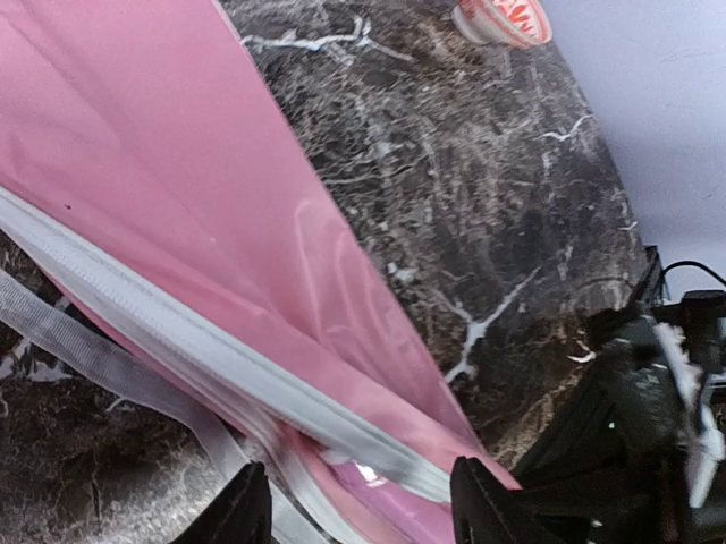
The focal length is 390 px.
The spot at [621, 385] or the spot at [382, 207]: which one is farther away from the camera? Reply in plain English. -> Of the spot at [621, 385] and the spot at [382, 207], the more remote from the camera is the spot at [382, 207].
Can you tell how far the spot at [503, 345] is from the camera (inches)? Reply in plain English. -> Looking through the camera, the spot at [503, 345] is about 10.2 inches away.
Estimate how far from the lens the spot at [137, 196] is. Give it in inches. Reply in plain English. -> In camera coordinates, the spot at [137, 196] has a depth of 5.9 inches.
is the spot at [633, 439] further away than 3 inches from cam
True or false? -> true
